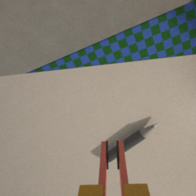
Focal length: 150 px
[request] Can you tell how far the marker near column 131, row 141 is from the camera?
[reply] 0.240 meters
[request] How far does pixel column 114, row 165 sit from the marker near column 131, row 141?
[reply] 0.079 meters
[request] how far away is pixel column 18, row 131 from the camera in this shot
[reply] 0.270 meters
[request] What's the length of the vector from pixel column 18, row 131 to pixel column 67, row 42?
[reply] 0.755 meters
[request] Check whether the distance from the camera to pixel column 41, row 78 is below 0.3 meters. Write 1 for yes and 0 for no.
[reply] 1
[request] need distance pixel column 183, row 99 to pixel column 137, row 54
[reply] 0.106 meters
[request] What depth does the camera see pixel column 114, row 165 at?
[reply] 0.285 meters
